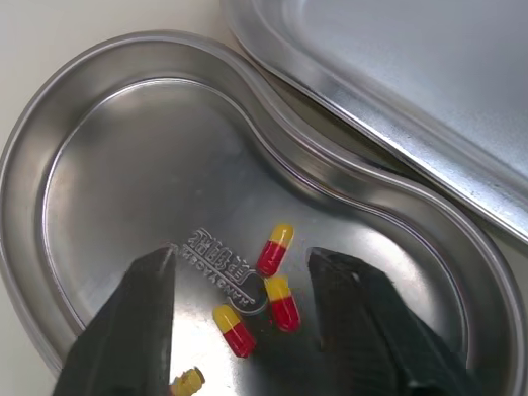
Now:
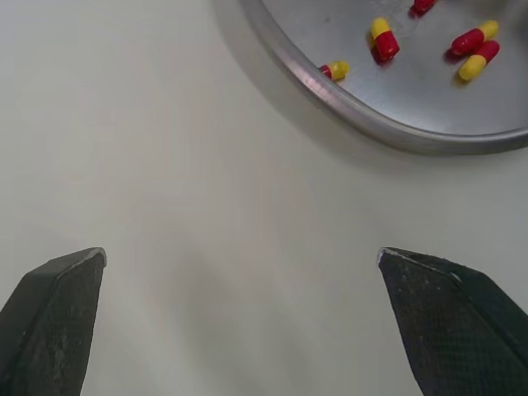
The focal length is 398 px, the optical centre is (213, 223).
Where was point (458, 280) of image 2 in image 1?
on the gripper
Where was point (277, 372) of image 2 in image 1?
out of view
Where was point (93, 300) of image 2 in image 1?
on the gripper
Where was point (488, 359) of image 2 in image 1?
on the gripper
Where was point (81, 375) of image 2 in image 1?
on the gripper
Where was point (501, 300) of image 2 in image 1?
on the gripper
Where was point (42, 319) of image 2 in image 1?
on the gripper
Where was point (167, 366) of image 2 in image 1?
out of view
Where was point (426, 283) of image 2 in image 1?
on the gripper
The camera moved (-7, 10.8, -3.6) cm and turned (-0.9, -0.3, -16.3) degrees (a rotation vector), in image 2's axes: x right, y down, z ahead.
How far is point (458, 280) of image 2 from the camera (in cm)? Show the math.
In image 1: it moves with the camera, so can't triangulate
Depth ~ 7.3 cm
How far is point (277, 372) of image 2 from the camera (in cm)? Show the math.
In image 1: out of view, so can't triangulate
Depth ~ 15.6 cm
